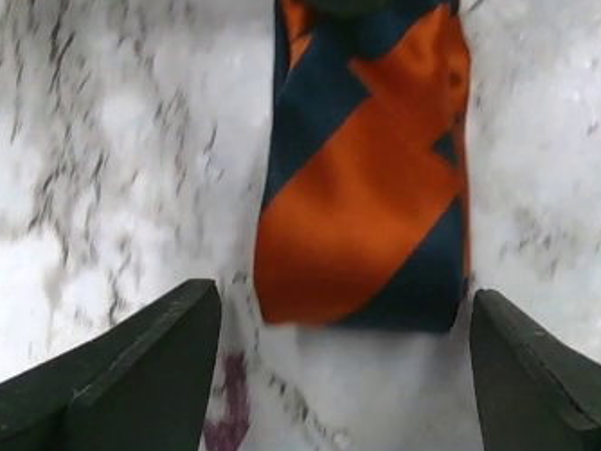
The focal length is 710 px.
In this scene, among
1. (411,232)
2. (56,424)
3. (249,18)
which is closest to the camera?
(56,424)

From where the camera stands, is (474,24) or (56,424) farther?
(474,24)

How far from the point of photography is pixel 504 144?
5.89 inches

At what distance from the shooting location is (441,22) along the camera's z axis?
0.462 feet

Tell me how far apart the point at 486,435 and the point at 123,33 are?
4.52 inches

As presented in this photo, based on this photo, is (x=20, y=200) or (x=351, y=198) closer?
(x=351, y=198)

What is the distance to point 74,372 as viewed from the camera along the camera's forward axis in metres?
0.098

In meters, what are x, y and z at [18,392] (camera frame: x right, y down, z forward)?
(-0.035, 0.021, 0.093)

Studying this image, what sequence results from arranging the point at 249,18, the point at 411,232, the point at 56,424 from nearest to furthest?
1. the point at 56,424
2. the point at 411,232
3. the point at 249,18

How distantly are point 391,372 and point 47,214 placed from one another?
85mm

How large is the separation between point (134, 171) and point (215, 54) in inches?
1.25

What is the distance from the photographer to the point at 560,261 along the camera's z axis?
148 millimetres

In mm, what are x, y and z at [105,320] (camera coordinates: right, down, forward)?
(-43, 21, 162)

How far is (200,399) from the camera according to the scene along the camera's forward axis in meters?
0.138

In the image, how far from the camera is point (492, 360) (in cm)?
12.0

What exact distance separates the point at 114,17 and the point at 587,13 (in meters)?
0.105

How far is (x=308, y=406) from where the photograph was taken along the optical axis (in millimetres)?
156

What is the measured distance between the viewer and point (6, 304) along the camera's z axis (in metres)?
0.165

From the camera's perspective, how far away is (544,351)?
0.102 meters

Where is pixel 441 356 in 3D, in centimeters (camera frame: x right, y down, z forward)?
(3.1, 2.9, 15.2)

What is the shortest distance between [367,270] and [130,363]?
50 millimetres

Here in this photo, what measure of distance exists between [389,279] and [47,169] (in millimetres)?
83

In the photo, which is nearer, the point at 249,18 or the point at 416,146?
the point at 416,146
